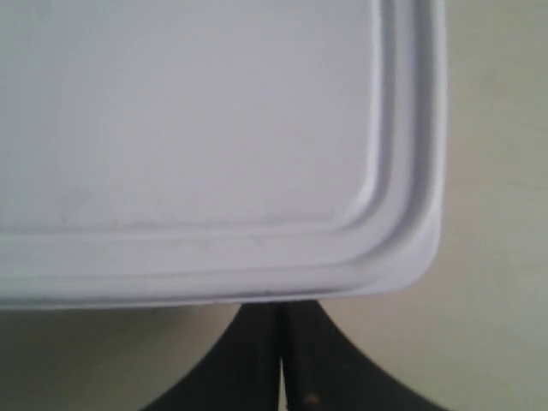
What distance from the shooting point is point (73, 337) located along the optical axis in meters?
0.15

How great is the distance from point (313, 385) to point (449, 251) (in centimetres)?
10.1

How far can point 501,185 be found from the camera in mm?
153

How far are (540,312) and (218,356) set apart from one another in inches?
4.86

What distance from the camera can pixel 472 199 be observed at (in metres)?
0.15

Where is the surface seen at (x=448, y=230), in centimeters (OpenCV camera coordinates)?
(6.3, 1.5, 15.1)

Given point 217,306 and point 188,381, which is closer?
point 188,381

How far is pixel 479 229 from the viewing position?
0.495 ft

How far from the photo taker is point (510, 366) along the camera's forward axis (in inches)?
5.66

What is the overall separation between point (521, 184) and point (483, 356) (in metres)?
0.06

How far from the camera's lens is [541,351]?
0.473 ft

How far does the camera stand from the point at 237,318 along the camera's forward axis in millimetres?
92

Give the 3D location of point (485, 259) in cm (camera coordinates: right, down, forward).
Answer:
(7.5, 2.4, 14.9)

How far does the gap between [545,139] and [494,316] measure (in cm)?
6.6

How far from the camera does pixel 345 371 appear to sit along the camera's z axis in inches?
2.81

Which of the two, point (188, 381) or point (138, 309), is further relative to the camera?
point (138, 309)

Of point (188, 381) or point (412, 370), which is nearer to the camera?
point (188, 381)

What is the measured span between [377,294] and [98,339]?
0.327ft

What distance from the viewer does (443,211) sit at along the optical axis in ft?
0.50

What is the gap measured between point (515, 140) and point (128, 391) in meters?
0.16

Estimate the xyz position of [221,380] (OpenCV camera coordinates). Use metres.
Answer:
(-0.008, 0.031, 0.069)
